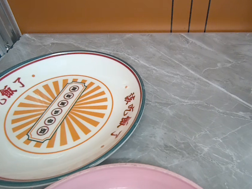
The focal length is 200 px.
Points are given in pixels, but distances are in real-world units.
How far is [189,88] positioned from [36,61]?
220 mm

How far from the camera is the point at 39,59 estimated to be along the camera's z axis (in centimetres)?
31.9

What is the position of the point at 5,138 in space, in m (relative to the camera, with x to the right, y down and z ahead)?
(-0.126, 0.046, 0.234)

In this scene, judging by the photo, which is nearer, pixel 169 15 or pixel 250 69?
pixel 250 69

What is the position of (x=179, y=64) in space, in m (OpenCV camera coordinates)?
(0.087, -0.044, 0.320)

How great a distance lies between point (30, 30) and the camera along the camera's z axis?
18.97 inches

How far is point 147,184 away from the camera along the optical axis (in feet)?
0.54

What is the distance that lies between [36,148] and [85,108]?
68mm

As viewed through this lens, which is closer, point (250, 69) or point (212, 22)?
point (250, 69)

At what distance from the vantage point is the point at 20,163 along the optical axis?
211 millimetres

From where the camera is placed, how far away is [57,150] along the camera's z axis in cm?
21.8

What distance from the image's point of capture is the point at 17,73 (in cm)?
30.4

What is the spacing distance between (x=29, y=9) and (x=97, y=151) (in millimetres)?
365

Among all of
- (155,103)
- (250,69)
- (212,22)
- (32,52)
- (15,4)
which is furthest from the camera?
(15,4)

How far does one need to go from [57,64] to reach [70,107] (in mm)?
83

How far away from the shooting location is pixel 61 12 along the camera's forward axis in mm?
452

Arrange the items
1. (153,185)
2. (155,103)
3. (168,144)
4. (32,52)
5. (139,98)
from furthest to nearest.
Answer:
1. (32,52)
2. (155,103)
3. (139,98)
4. (168,144)
5. (153,185)

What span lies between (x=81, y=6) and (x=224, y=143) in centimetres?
36.9

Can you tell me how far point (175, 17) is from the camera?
16.75 inches

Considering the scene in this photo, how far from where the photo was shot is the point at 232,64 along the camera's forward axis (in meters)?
0.31

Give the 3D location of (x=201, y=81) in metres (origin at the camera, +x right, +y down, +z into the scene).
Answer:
(0.111, -0.018, 0.284)

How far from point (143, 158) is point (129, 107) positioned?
0.06 m

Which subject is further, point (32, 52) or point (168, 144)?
point (32, 52)
